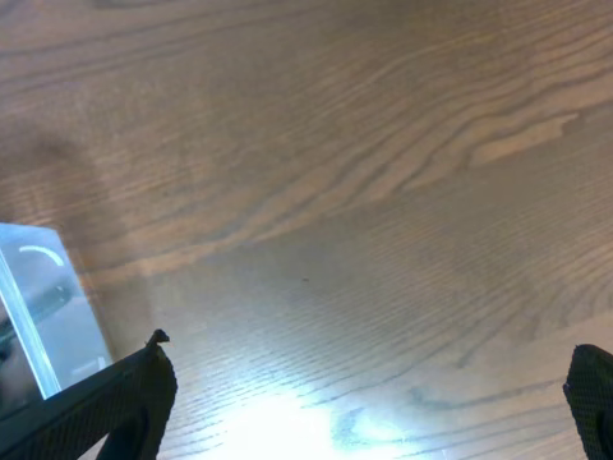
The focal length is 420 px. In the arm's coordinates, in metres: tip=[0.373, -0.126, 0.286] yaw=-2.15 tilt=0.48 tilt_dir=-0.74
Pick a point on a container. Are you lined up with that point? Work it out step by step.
Container: pixel (33, 345)
Where the gripper would land: (341, 279)
Gap right in the picture ≈ -0.212 m
Gap up in the picture ≈ -0.038 m
Picture right, in the arm's axes = (cos(yaw), sin(yaw)) = (cos(-2.15), sin(-2.15)) = (-0.547, -0.837)
Picture up, in the arm's axes = (-sin(yaw), cos(yaw)) = (0.837, -0.547)
Move = gap right × picture right + gap up × picture up = -0.212 × (-0.547, -0.837) + (-0.038) × (0.837, -0.547) = (0.084, 0.198) m
Goal = tip + move = (0.373, -0.126) + (0.084, 0.198) = (0.457, 0.072) m
Length of the move = √(0.084² + 0.198²) = 0.215 m
Lined up (within 0.02 m)? 0.215 ≥ 0.02, so no
